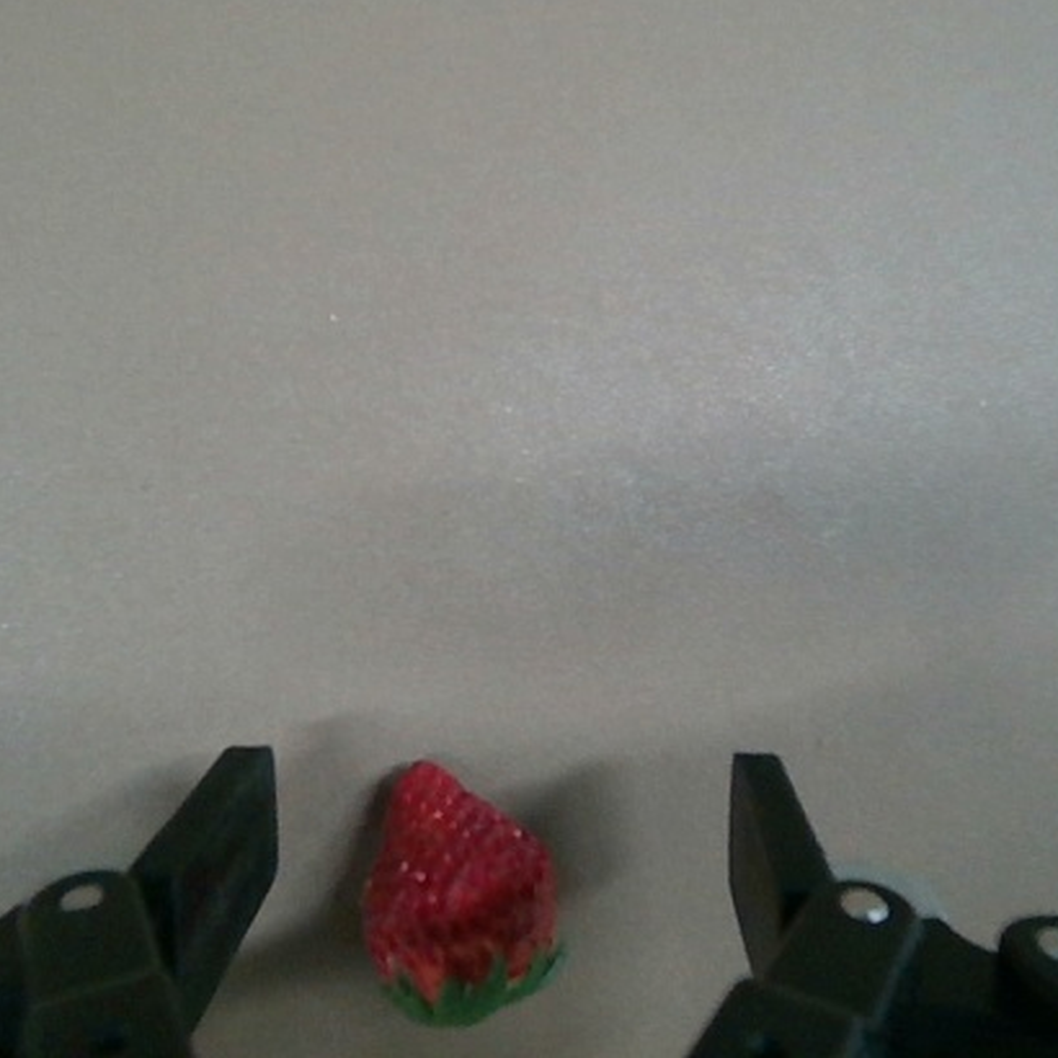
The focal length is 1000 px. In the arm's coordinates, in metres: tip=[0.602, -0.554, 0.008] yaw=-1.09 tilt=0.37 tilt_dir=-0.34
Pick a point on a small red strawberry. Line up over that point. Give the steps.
Small red strawberry: pixel (460, 899)
Spot straight below the gripper: (502, 827)
Error right in the image ~ -0.009 m
Error up in the image ~ -0.007 m
Image right, in the arm's axes = (cos(yaw), sin(yaw)) = (cos(-1.09), sin(-1.09)) = (0.462, -0.887)
Image up, in the arm's axes = (-sin(yaw), cos(yaw)) = (0.887, 0.462)
Move = error right * image right + error up * image up = -0.009 * (0.462, -0.887) + (-0.007) * (0.887, 0.462) = (-0.010, 0.005) m
New position = tip + move = (0.602, -0.554) + (-0.010, 0.005) = (0.592, -0.549) m
Length of the move = sqrt((-0.010)**2 + 0.005**2) = 0.011 m
Already lined up (within 0.02 m)? 0.011 < 0.02, so yes
